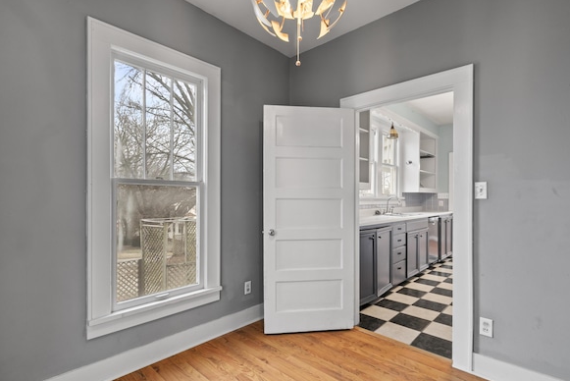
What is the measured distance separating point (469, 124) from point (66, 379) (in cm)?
309

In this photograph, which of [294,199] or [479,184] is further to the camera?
[294,199]

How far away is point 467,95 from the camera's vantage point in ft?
6.89

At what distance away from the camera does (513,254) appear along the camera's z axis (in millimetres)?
1916

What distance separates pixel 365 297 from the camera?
10.5ft

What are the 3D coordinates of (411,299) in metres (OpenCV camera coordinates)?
(1.50, 1.30, 3.46)

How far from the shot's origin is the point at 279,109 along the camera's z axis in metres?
2.68

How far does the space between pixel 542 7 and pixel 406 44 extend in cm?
85

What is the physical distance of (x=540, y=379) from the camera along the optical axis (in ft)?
5.85

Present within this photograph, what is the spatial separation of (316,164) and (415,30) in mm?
1336

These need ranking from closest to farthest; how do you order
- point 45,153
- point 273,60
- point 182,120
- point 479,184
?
point 45,153, point 479,184, point 182,120, point 273,60

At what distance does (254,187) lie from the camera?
9.59 ft

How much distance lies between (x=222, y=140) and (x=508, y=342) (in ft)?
8.54

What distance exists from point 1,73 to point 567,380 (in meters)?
3.65

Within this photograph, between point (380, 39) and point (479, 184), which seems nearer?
point (479, 184)

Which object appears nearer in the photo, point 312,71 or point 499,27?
point 499,27

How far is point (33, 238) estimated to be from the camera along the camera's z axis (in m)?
1.68

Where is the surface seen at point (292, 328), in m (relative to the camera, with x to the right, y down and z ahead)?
(0.07, 1.24, 2.62)

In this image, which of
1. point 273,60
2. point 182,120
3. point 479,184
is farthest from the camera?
point 273,60

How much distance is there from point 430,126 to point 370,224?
408cm

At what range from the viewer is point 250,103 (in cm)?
290

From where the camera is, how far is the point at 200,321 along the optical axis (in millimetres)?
2458

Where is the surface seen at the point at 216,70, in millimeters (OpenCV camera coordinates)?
(-598, -1044, 2593)
